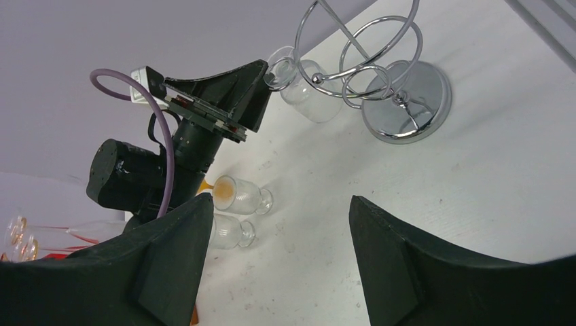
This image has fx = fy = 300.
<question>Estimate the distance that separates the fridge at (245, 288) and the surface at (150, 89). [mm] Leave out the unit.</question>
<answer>No fridge visible</answer>
